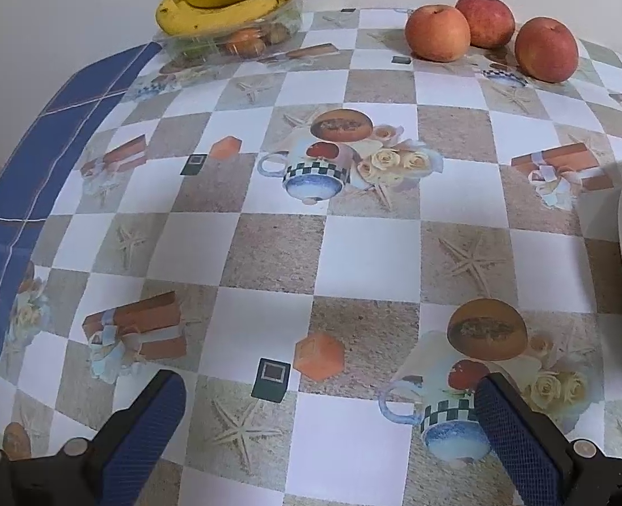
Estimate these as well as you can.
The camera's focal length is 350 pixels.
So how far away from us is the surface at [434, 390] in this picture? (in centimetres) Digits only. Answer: 17.5
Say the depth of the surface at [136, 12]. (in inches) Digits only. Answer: 17.4
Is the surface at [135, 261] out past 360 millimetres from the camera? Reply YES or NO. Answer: NO
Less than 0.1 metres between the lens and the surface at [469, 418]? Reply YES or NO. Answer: NO
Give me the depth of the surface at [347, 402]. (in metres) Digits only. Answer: 0.181
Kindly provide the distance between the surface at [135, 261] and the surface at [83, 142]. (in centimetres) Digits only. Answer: 24.2
